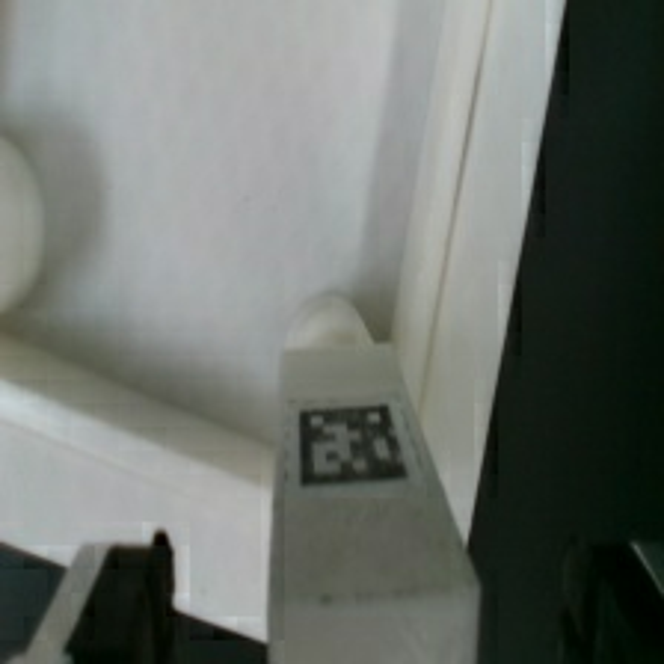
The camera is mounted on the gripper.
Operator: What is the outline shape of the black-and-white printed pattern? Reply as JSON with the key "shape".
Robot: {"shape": "square"}
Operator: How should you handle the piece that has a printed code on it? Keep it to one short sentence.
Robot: Grip it gently by its flat sides and avoid scuffing the printed code.
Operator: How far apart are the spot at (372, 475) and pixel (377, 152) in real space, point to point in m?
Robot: 0.087
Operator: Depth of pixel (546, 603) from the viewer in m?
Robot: 0.180
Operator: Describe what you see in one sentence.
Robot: A pale, block-like piece with a black-and-white marker stands in front of a white panel with raised edges and rounded white parts, with a dark area to the right and dark gripper parts at the bottom.
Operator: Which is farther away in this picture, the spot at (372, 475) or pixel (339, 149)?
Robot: pixel (339, 149)
